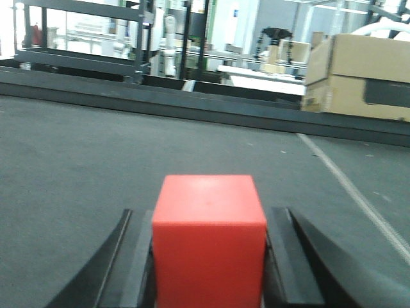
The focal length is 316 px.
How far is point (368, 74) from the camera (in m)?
1.011
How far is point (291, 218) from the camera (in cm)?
10.5
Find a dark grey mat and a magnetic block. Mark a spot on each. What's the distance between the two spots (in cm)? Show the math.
Dark grey mat: pixel (97, 155), depth ≈ 71.4 cm
Magnetic block: pixel (209, 238), depth ≈ 9.3 cm
Difference across the image ≈ 24.4 cm
Depth difference = 71.4 - 9.3 = 62.1 cm
Distance = √(difference across the image² + depth difference²) = √(24.4² + 62.1²) = 66.7 cm
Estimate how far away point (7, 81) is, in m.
1.003
